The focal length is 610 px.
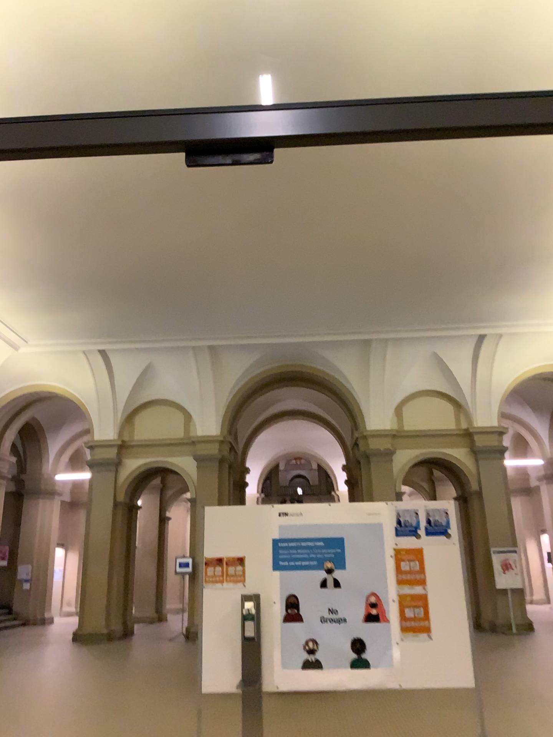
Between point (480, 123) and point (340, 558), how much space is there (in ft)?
11.4

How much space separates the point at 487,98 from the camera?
4.42 ft

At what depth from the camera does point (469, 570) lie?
4250 millimetres

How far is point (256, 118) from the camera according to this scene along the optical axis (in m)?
1.35

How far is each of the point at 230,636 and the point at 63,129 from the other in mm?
3618

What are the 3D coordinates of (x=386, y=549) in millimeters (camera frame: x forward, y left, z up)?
(4250, -768, -1314)

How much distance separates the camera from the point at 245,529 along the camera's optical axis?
14.2ft

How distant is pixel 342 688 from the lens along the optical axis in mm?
3979

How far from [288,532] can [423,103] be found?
347 centimetres

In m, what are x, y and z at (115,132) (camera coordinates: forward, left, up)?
(1.35, 0.35, 0.50)

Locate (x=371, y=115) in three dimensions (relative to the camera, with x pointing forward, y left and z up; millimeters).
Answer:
(1331, -209, 534)

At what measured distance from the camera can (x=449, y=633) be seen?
406 cm

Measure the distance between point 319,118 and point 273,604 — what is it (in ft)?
11.7

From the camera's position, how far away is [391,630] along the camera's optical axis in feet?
13.4

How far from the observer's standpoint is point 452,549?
4211 mm

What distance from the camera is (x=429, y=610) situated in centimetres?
411
